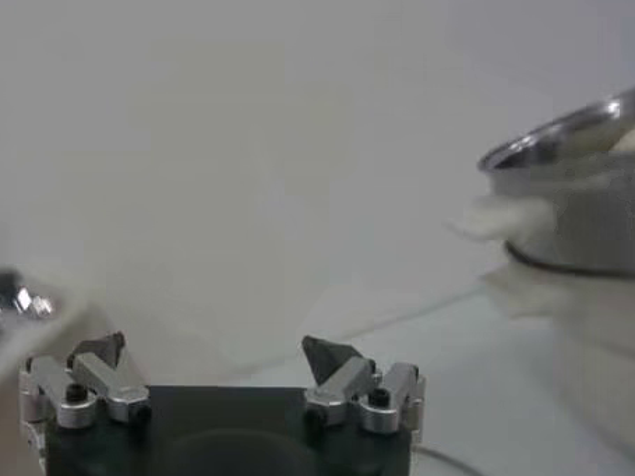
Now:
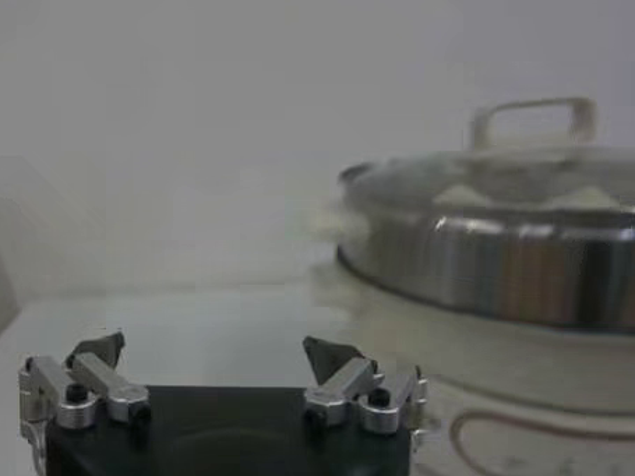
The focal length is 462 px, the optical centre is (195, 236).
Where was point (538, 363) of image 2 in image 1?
out of view
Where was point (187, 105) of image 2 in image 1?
[273, 161]
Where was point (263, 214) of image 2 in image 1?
[389, 242]
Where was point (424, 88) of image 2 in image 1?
[524, 51]
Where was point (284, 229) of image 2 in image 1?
[419, 251]
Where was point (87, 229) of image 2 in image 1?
[212, 314]
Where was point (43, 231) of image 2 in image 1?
[172, 327]
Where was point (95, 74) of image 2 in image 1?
[177, 164]
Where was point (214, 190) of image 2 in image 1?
[328, 235]
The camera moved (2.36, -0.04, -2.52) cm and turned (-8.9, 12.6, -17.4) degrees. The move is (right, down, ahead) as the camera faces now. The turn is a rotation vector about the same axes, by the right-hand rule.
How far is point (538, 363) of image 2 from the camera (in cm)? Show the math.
Same point in image 1: out of view, so can't triangulate
Estimated depth ≈ 27.7 cm
